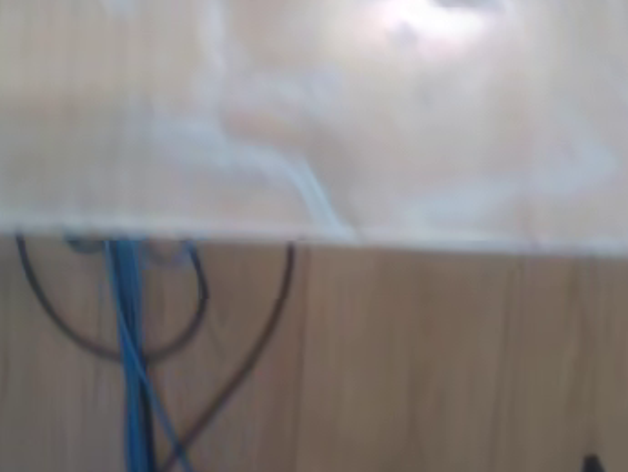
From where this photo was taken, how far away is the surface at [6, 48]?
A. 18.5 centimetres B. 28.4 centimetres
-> B. 28.4 centimetres
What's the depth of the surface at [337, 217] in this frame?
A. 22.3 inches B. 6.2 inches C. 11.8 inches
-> C. 11.8 inches
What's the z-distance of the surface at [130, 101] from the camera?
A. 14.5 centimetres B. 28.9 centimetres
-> B. 28.9 centimetres
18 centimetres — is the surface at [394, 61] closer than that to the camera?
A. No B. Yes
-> A. No
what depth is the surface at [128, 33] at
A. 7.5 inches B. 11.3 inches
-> B. 11.3 inches
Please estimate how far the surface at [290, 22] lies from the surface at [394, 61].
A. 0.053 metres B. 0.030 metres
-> B. 0.030 metres
